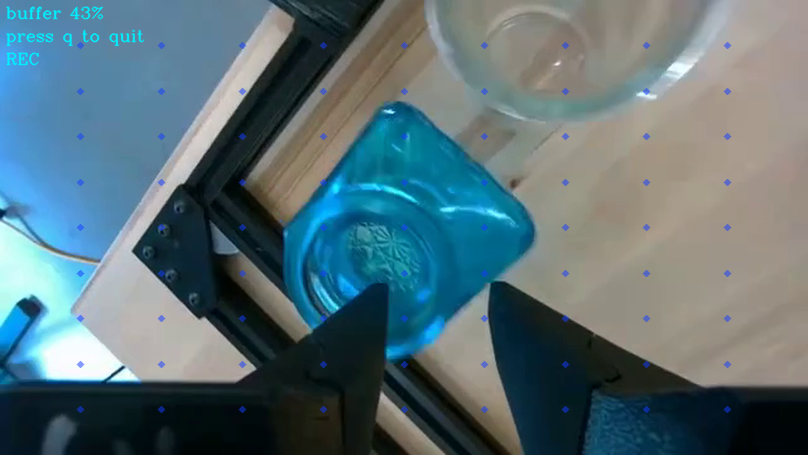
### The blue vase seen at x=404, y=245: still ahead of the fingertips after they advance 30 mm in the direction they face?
No

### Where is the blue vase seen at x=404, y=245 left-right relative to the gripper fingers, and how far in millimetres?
left 11

